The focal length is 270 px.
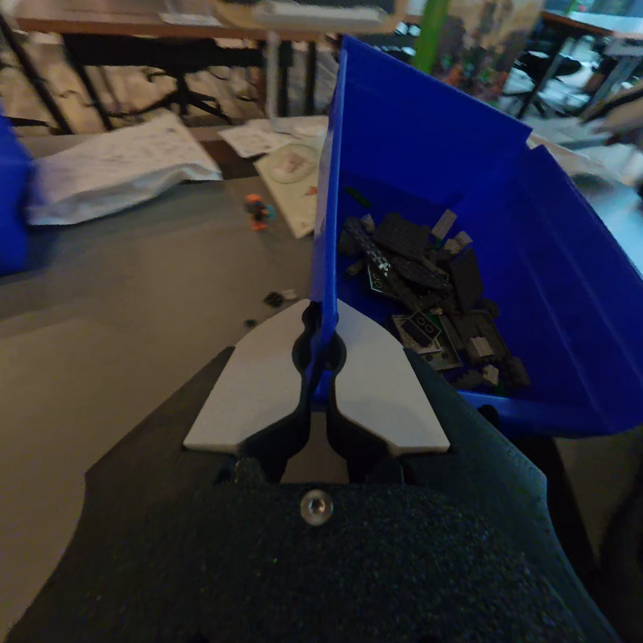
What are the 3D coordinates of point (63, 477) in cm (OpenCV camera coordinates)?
(-17.9, 10.8, 18.7)

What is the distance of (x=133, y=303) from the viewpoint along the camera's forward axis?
276mm

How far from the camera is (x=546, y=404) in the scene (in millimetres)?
167

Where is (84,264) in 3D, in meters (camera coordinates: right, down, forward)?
(-0.262, -0.064, 0.299)

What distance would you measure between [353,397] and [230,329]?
21.8cm

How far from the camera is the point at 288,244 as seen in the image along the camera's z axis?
35.1cm

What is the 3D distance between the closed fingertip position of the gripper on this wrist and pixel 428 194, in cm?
27.6

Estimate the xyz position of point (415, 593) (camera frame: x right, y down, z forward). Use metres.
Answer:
(0.014, 0.040, 0.040)

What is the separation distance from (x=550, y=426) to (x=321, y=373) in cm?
15.0

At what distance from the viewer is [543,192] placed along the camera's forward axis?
0.819 ft

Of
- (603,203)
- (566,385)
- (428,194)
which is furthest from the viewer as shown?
(603,203)

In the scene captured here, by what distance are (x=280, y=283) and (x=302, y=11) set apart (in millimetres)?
396

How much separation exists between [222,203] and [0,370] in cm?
29.4

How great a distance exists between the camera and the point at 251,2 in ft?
1.180

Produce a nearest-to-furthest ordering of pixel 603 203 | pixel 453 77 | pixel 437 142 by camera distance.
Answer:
pixel 437 142
pixel 603 203
pixel 453 77

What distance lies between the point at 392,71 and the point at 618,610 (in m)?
0.428

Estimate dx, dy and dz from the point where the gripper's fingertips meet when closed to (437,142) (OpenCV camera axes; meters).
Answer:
(0.126, -0.184, 0.147)

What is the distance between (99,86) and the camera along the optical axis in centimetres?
229.1

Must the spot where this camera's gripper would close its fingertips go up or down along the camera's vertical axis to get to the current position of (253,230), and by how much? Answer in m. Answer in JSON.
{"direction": "up", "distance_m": 0.112}

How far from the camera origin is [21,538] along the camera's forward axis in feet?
0.550

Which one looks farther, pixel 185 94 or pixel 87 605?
pixel 185 94

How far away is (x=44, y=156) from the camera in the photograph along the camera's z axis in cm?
41.1

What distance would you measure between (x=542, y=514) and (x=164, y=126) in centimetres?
59.6

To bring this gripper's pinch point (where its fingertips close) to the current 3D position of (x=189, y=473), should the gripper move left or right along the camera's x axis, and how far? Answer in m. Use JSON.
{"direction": "left", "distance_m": 0.027}

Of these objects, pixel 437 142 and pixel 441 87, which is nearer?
pixel 441 87

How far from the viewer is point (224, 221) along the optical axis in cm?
36.6

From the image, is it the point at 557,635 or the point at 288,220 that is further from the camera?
the point at 288,220
